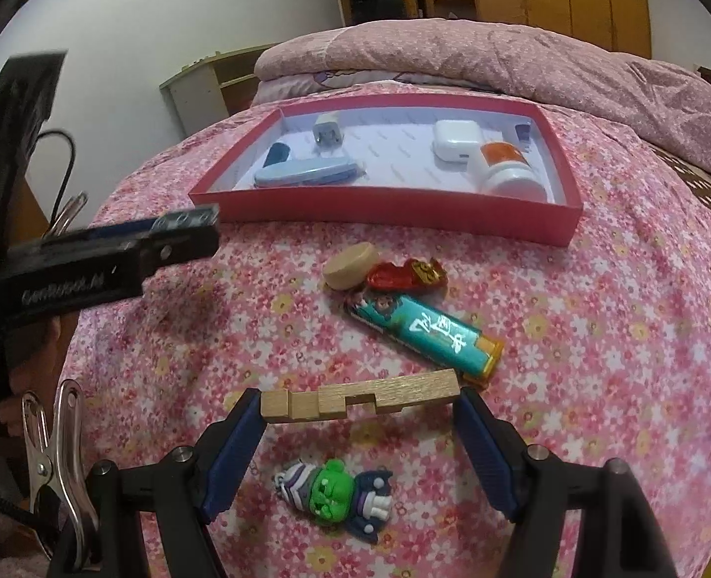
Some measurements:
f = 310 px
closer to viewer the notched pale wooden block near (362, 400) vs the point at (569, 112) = The notched pale wooden block near (362, 400).
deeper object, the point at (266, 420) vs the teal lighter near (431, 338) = The teal lighter near (431, 338).
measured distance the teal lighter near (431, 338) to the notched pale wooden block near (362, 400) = 4.3 cm.
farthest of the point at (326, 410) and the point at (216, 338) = The point at (216, 338).
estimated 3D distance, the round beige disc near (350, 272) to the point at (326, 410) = 6.9 cm.
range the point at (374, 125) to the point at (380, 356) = 24.6 cm.
